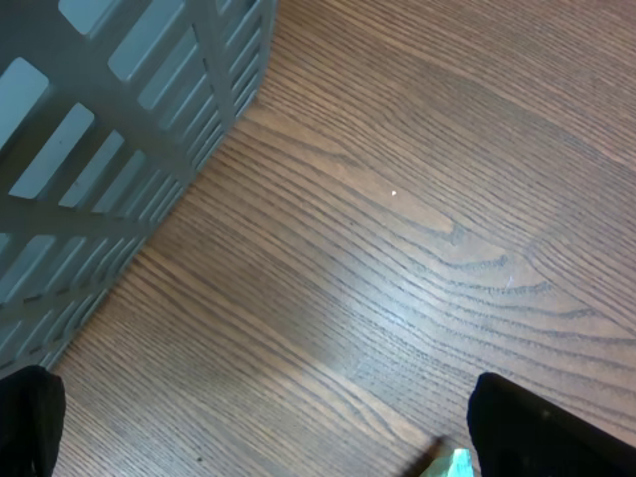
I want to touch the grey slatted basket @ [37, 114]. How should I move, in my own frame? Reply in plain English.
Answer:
The grey slatted basket is 52 mm left, 54 mm up and 34 mm forward.
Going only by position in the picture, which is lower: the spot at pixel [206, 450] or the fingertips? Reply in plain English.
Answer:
In the picture, the spot at pixel [206, 450] appears lower than the fingertips.
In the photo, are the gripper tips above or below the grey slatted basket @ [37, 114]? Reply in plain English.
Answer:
In the photo, the gripper tips are below the grey slatted basket @ [37, 114].
